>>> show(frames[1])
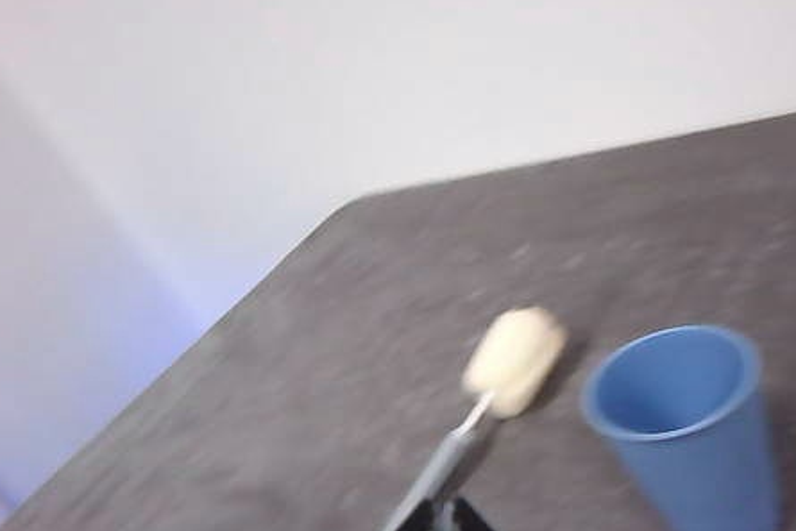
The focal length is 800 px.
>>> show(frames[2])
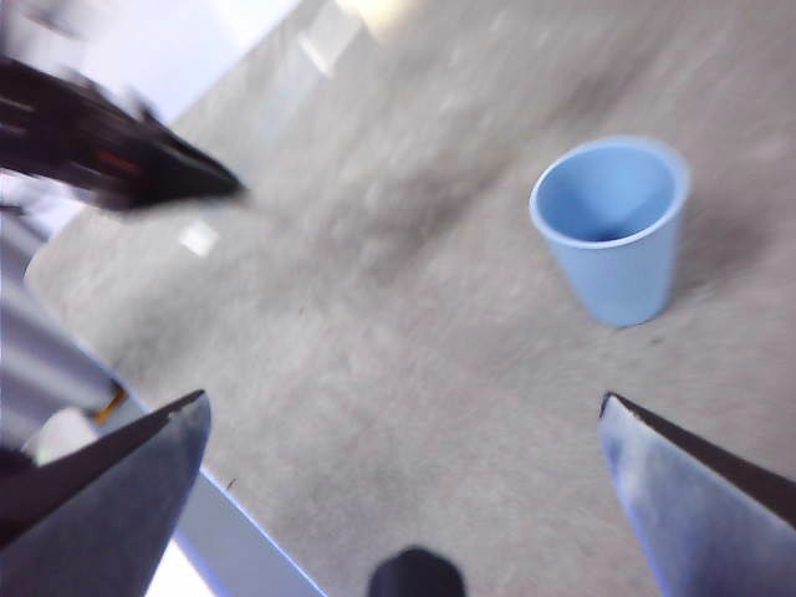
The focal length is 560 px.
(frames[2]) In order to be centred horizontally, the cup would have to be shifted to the left.
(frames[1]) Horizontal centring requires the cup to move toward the left.
